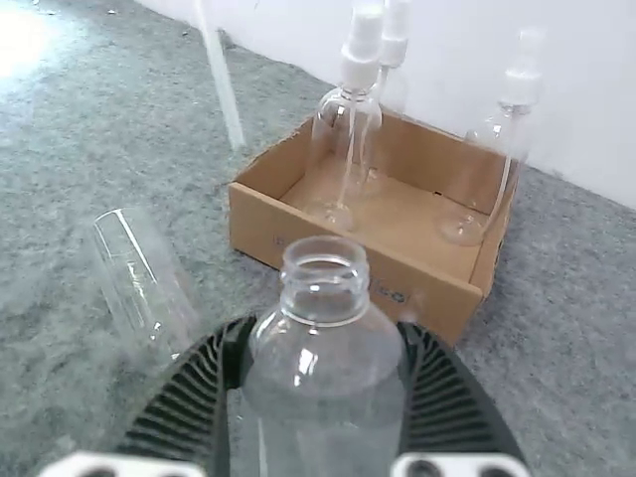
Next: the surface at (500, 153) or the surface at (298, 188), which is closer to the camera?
The surface at (500, 153), by the look of it.
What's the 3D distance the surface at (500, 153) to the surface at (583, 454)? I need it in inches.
About 7.1 in, straight-line.
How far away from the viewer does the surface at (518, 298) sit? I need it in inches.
Roughly 12.0 in from the viewpoint.
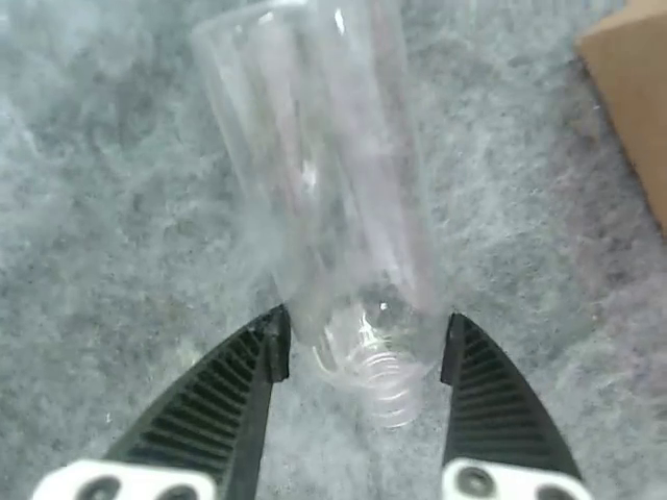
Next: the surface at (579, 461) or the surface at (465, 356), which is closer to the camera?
The surface at (465, 356), by the look of it.
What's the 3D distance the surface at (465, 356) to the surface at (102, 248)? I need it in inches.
About 4.2 in, straight-line.
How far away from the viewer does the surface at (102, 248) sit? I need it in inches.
Roughly 5.4 in from the viewpoint.
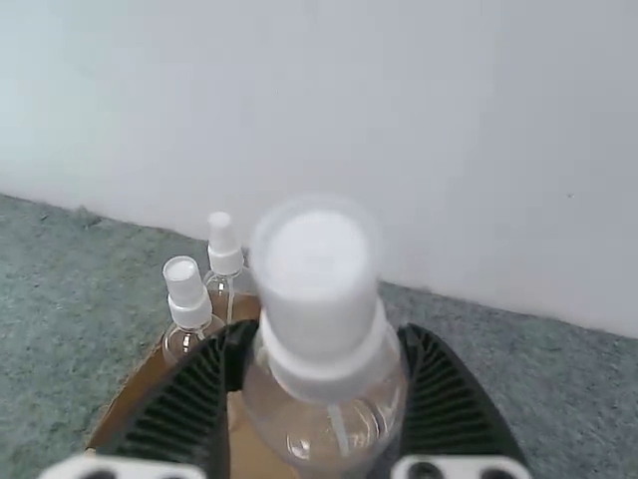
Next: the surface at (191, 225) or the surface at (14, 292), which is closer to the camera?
The surface at (14, 292), by the look of it.
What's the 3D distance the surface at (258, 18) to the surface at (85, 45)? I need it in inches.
About 7.4 in, straight-line.
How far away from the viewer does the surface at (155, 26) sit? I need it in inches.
Roughly 16.1 in from the viewpoint.
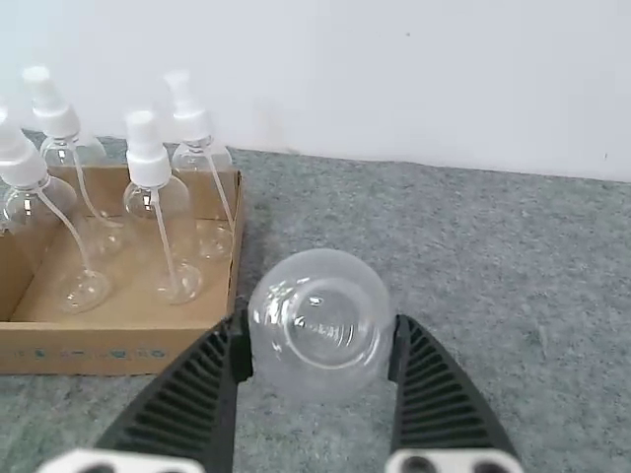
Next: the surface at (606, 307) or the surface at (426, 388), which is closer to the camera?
The surface at (426, 388), by the look of it.
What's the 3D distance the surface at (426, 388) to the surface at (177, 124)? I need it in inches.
About 9.6 in, straight-line.
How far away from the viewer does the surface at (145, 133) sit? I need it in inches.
Roughly 9.8 in from the viewpoint.
